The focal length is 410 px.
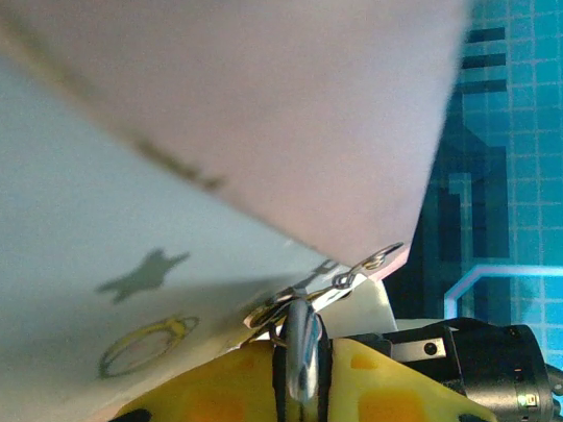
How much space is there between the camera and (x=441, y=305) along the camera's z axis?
0.62 meters

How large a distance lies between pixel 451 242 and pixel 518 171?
0.485 feet

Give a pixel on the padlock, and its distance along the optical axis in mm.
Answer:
(302, 379), 66 mm

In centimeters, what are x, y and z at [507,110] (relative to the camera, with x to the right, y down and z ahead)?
(35.4, -15.7, 62.2)

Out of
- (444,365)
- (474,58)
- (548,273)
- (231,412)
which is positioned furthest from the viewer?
(474,58)

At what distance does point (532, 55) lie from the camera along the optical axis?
2.032ft

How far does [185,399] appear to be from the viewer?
68 mm

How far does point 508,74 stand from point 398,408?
699 millimetres

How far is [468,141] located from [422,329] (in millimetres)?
531

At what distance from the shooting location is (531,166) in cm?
60.3

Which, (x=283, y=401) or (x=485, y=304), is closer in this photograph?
(x=283, y=401)

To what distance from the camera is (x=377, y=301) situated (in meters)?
0.20

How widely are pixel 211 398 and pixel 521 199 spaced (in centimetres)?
65.6

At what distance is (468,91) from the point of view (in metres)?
0.64

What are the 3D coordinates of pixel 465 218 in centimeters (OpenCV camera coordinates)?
(28.9, 1.1, 62.3)

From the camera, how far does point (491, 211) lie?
613 mm

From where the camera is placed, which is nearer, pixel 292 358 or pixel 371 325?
pixel 292 358

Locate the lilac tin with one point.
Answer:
(224, 96)

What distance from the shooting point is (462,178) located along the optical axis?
631 millimetres
